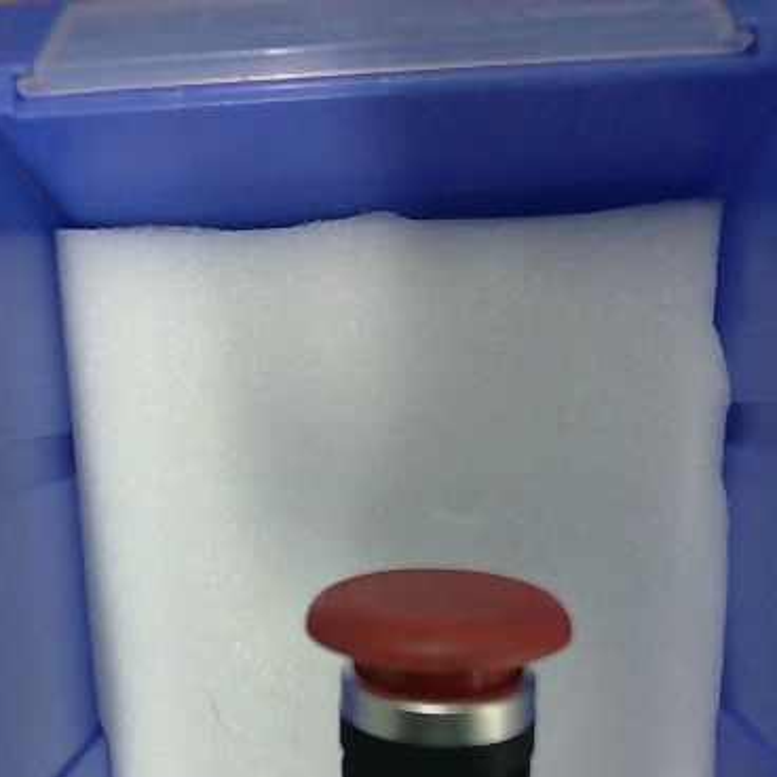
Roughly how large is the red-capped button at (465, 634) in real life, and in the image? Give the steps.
Physical size ≈ 3.5 cm
Opposite edges: (311, 634), (569, 634)
Size in the image = 569 − 311 = 258 px
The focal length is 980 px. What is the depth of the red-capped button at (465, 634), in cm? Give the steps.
Depth = focal length × physical size ÷ size in the image = 980 × 3.5 ÷ 258 = 13.3 cm
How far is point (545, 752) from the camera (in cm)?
26.9
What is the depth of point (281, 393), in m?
0.257
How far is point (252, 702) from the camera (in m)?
0.270
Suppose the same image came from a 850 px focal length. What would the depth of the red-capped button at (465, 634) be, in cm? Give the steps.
Depth = focal length × physical size ÷ size in the image = 850 × 3.5 ÷ 258 = 11.5 cm
